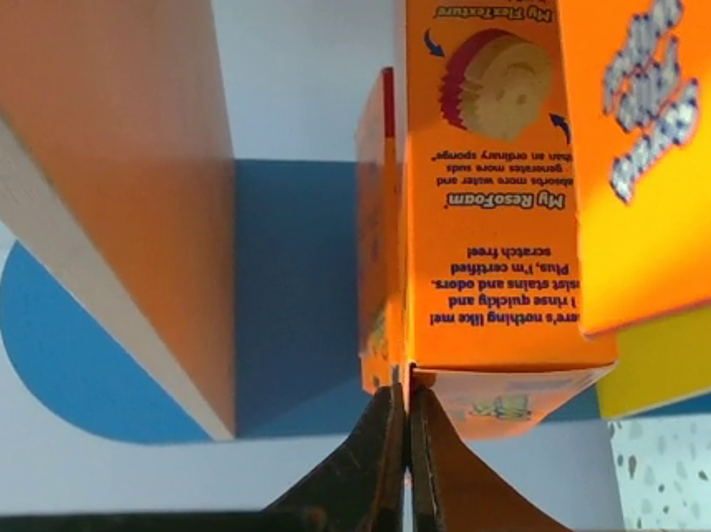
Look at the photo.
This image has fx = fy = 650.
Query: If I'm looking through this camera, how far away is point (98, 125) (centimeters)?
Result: 12.5 centimeters.
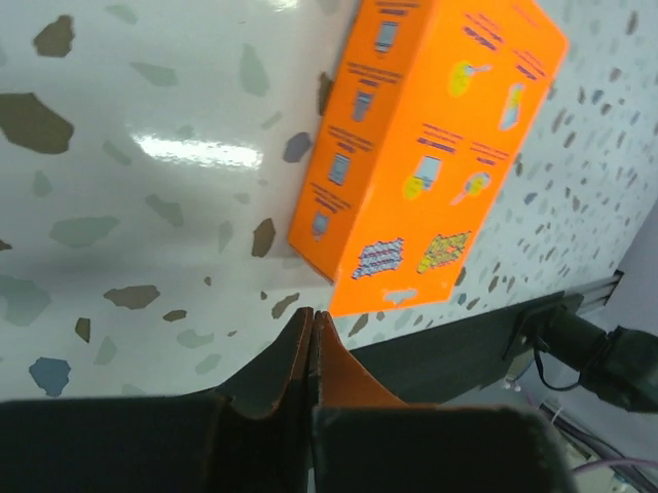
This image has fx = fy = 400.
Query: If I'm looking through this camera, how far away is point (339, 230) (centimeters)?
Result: 17.1 centimeters.
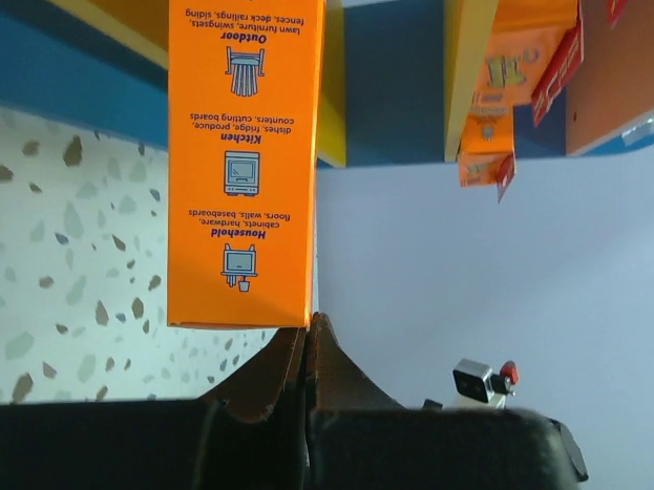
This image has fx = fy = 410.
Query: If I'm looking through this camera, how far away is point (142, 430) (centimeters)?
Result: 3.2 centimeters.
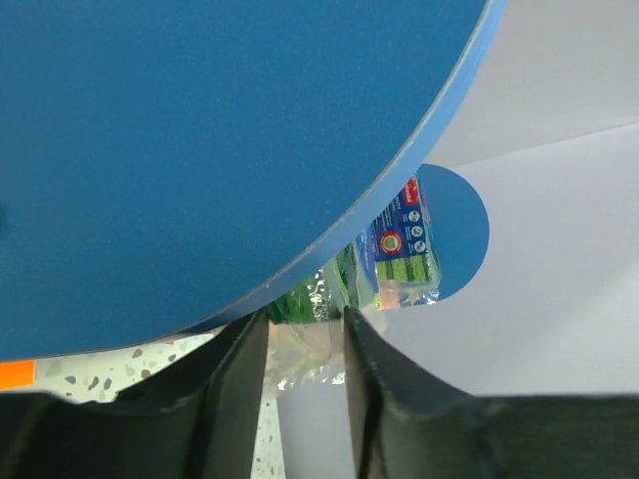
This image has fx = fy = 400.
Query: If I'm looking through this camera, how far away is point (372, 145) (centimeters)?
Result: 7.1 centimeters.
